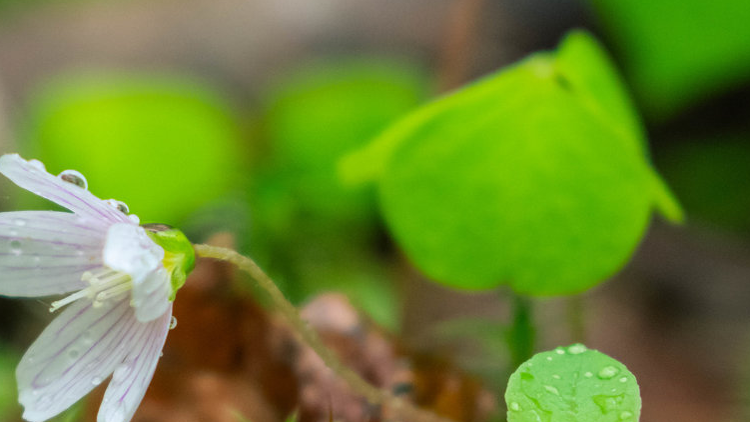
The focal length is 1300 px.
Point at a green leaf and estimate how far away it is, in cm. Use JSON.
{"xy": [520, 179], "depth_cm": 9.8}
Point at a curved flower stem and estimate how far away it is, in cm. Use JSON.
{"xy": [329, 355], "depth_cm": 8.9}
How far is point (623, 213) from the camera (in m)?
0.10
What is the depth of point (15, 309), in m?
0.14
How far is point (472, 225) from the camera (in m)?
0.10
